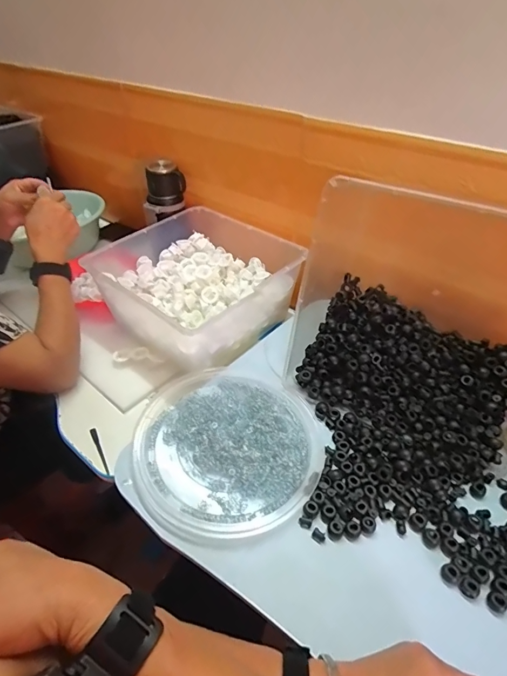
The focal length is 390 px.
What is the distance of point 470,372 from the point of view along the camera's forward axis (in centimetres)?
54.5

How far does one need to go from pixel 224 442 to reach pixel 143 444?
4.26 inches

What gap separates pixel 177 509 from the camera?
440mm

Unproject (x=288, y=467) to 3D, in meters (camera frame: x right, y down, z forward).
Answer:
(0.042, 0.158, 0.473)

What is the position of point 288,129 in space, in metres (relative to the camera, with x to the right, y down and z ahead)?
(0.055, -0.332, 0.644)

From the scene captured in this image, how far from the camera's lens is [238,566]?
402 millimetres

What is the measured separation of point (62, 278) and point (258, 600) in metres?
0.548

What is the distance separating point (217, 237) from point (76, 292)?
31.9 centimetres

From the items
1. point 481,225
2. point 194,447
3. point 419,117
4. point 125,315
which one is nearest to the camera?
point 194,447

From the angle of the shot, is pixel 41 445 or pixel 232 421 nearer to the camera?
pixel 232 421

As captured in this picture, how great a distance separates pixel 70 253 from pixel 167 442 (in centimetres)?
62.2

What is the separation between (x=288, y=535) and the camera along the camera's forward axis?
428 millimetres

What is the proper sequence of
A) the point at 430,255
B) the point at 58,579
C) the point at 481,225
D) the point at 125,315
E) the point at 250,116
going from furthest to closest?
the point at 125,315
the point at 250,116
the point at 430,255
the point at 481,225
the point at 58,579

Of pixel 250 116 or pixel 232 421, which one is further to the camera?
pixel 250 116

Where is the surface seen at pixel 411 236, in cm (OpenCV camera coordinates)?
(23.3, -14.9, 59.4)

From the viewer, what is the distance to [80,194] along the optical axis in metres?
1.063

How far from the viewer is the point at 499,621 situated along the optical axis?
377 millimetres

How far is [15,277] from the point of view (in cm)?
92.4

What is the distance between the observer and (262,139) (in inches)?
28.75

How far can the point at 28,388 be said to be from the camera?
61.5 cm

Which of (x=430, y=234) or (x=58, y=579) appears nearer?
(x=58, y=579)

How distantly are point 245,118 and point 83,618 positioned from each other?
71.1 cm

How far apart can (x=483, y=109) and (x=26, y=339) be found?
126.7 centimetres
